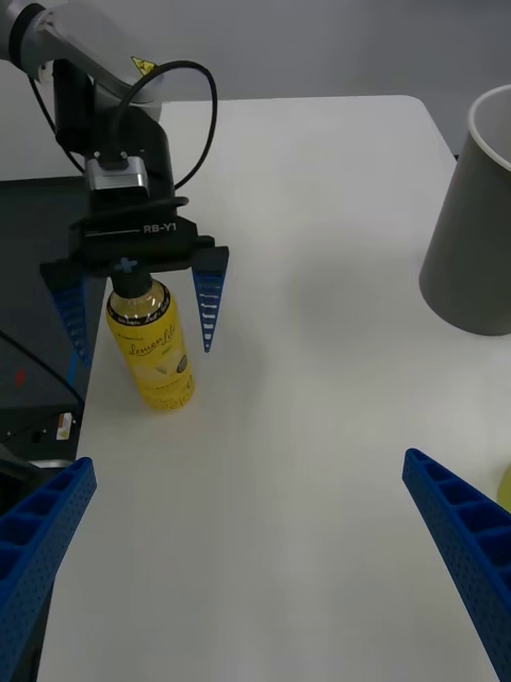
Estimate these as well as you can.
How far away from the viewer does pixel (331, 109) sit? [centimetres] 79.1 centimetres
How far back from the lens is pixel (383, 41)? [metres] 1.373 metres
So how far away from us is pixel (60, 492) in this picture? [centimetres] 12.6 centimetres
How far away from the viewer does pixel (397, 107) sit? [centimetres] 79.7 centimetres
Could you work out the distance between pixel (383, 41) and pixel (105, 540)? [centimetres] 165.3 centimetres
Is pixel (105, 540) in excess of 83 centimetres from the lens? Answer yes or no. No
